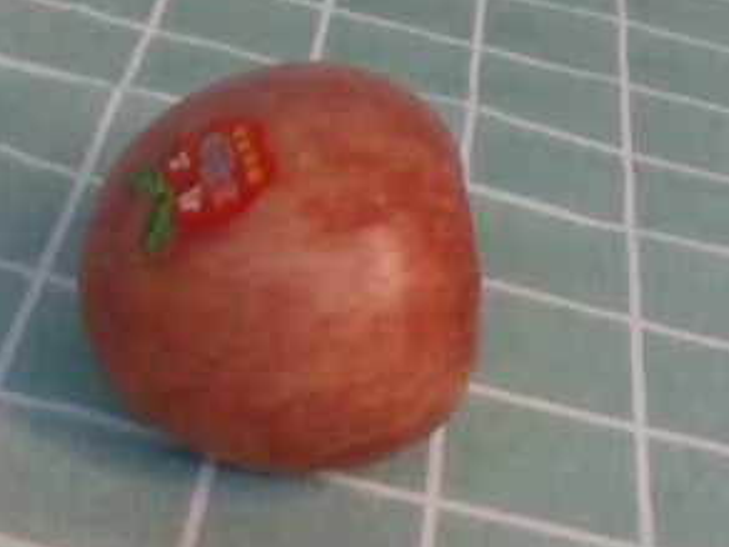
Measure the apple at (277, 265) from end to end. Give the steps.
Actual span ≈ 8.4 cm
Edge pixels: (258, 68), (297, 471)
Apparent span = √((297 - 258)² + (471 - 68)²) = 405 px
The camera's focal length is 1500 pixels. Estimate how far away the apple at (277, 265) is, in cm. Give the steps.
Distance = focal length × actual span / apparent span = 1500 × 8.4 / 405 = 31.1 cm
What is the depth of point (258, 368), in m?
0.295
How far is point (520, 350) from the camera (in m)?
0.390
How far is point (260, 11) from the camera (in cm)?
47.2
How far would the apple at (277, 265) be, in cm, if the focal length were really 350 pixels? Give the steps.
Distance = focal length × actual span / apparent span = 350 × 8.4 / 405 = 7.3 cm
